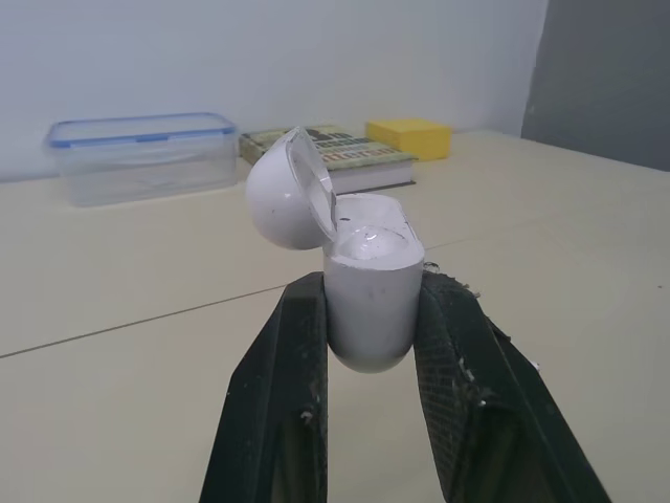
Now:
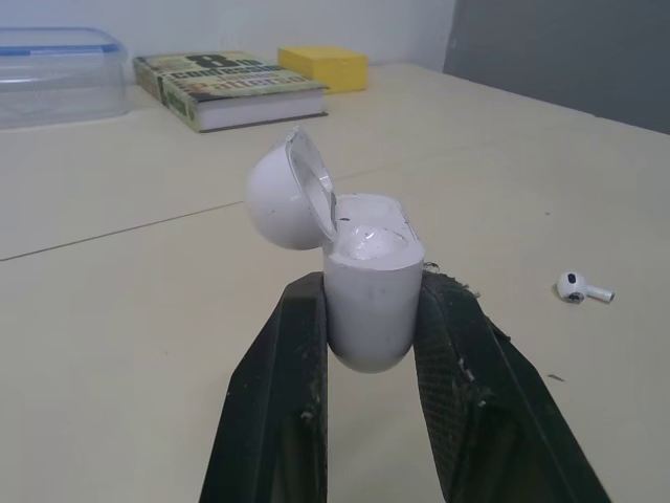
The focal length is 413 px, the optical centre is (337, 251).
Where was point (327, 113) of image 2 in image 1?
[414, 182]
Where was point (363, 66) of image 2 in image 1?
[447, 136]
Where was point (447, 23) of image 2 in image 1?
[525, 91]
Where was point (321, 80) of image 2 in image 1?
[407, 150]
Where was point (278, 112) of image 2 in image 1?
[371, 182]
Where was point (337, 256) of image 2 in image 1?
moved
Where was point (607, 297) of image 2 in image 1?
out of view
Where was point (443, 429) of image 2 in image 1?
on the gripper
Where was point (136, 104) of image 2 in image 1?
[242, 175]
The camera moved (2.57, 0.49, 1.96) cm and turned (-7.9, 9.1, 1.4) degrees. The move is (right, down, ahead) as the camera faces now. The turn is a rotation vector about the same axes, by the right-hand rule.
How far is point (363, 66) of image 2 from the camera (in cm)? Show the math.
Same point in image 1: (447, 136)
Lens distortion: small
Without the rotation = (447, 136) rotated by (7.9, -9.1, -1.4) degrees = (379, 74)
Disparity in x = 379 − 363 = 16 px
Pixels from centre = 379 − 337 = 42 px
Depth = (focal length × move right − pixels from centre × move ahead) ÷ disparity = (413 × 2.57 − 42 × 1.96) ÷ 16 = (1061.41 − 82.32) ÷ 16 = 979.09 ÷ 16 = 61.2 cm
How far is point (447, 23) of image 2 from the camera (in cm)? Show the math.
Same point in image 1: (525, 91)
Lens distortion: small
Without the rotation = (525, 91) rotated by (7.9, -9.1, -1.4) degrees = (455, 29)
Disparity in x = 455 − 447 = 8 px, too small to triangulate
Depth by eye ≈ 90.9 cm
